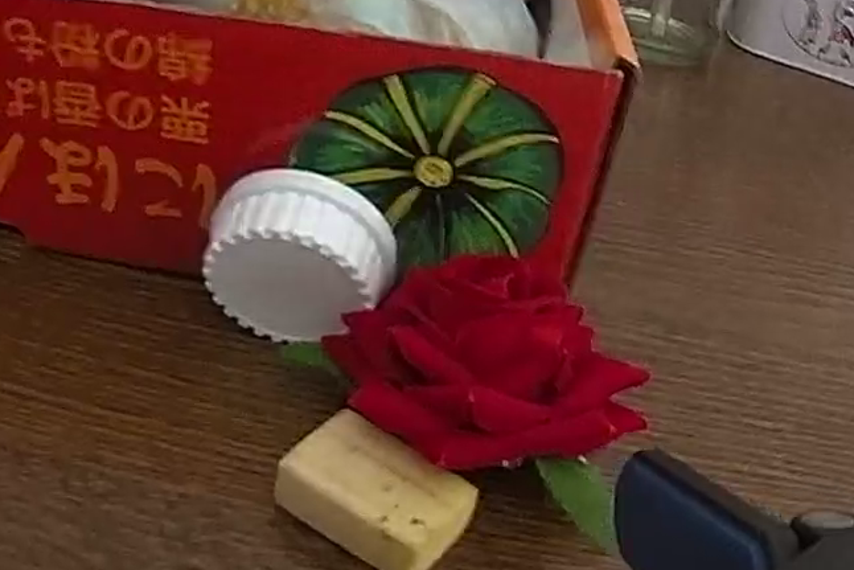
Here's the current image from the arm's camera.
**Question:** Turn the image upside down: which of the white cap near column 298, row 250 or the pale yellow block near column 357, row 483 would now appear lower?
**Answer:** the white cap

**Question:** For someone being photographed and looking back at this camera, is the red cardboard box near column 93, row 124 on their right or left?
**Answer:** right

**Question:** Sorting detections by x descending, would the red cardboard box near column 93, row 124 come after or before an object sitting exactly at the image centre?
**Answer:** after

